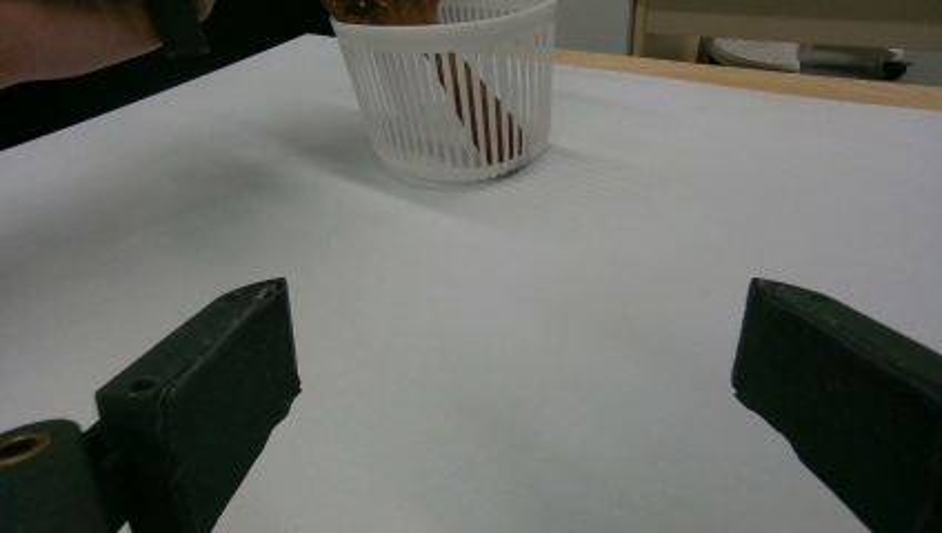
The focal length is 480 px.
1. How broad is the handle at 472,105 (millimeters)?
22 millimeters
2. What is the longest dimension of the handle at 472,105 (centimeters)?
7.0 centimeters
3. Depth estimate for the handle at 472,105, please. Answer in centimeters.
26.9 centimeters
